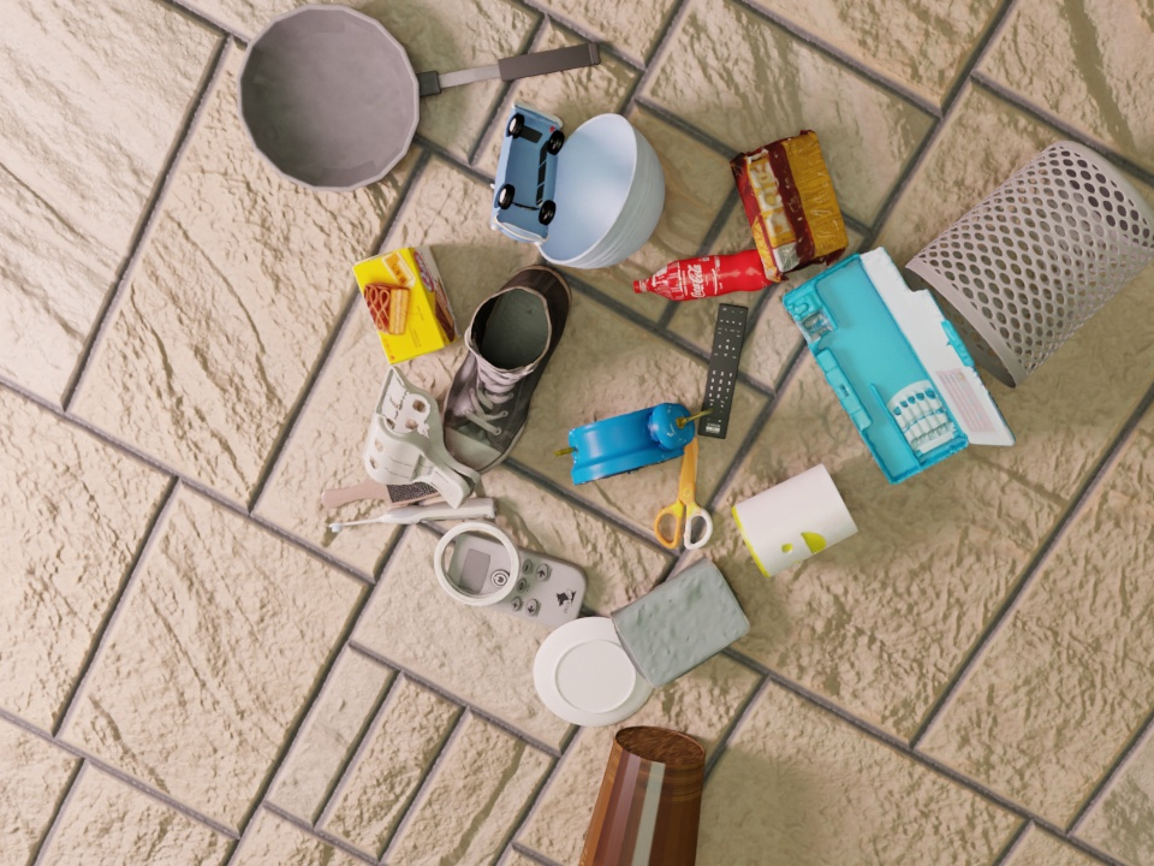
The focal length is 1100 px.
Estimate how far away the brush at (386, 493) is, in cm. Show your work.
Edge pixels: (321, 496), (435, 490)
Actual size parallel to the image plane: about 12.4 cm
Size in the image = sqrt((435 - 321)^2 + (496 - 490)^2) = 114 px
Depth = focal length * actual size / size in the image = 1100 * 12.4 / 114 = 119.6 cm
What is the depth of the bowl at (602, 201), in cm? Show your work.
Edge pixels: (604, 113), (604, 267)
Actual size parallel to the image plane: about 14.9 cm
Size in the image = 267 - 113 = 154 px
Depth = focal length * actual size / size in the image = 1100 * 14.9 / 154 = 106.4 cm
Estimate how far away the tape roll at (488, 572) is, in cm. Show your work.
Edge pixels: (433, 563), (522, 563)
Actual size parallel to the image plane: about 9.5 cm
Size in the image = 522 - 433 = 89 px
Depth = focal length * actual size / size in the image = 1100 * 9.5 / 89 = 117.4 cm
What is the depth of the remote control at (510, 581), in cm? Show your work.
Edge pixels: (435, 551), (585, 594)
Actual size parallel to the image plane: about 17.1 cm
Size in the image = sqrt((585 - 435)^2 + (594 - 551)^2) = 156 px
Depth = focal length * actual size / size in the image = 1100 * 17.1 / 156 = 120.6 cm
